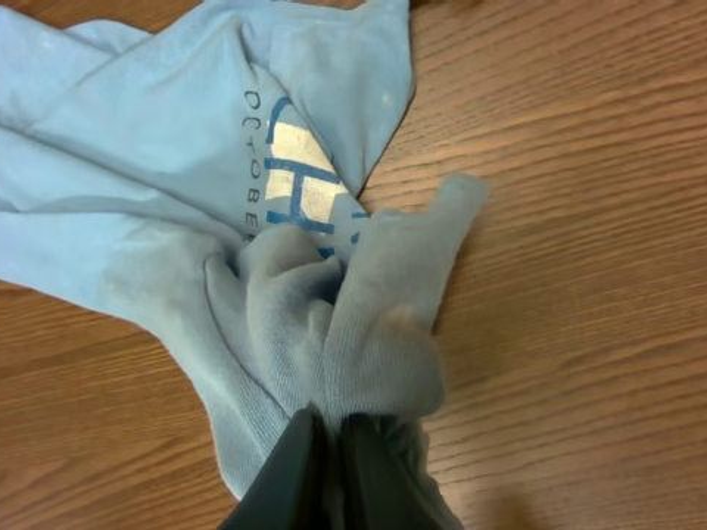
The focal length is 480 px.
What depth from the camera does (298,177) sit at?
32.8cm

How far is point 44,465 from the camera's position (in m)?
0.403

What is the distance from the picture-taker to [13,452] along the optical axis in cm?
40.8

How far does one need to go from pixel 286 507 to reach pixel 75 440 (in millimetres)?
427

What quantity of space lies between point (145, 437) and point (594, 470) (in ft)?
1.116

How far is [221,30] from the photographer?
1.099ft

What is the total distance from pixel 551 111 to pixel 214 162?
0.237 meters

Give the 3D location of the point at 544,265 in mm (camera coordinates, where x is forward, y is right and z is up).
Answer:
(328, 128, 0)

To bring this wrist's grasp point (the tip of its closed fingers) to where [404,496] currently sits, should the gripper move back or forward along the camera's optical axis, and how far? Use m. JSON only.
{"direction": "back", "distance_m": 0.034}

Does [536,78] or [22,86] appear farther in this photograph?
[22,86]

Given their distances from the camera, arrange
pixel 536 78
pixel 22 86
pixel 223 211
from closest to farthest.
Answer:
pixel 536 78 < pixel 223 211 < pixel 22 86

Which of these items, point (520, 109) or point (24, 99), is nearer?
point (520, 109)

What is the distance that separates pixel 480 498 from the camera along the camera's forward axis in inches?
13.63

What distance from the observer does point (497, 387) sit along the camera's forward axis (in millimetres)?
339

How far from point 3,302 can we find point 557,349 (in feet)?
1.472

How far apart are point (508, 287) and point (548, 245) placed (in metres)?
0.038

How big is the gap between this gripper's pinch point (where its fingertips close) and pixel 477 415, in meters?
0.274

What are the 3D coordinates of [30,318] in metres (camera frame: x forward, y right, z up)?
(0.395, -0.278, -0.046)

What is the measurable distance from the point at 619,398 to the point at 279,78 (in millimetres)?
320

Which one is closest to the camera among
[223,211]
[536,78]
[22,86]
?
[536,78]

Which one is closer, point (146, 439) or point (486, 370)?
point (486, 370)

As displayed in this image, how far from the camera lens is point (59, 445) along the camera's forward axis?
39.9cm

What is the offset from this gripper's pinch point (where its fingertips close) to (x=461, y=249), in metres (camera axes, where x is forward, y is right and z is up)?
(0.240, 0.080, 0.045)

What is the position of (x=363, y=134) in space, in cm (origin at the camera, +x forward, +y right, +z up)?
(33.3, 0.6, 9.1)

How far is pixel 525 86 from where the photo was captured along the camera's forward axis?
322mm

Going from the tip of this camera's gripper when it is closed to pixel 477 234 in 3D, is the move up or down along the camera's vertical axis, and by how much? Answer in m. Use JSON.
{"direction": "up", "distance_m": 0.055}

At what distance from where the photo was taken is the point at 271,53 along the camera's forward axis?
339mm
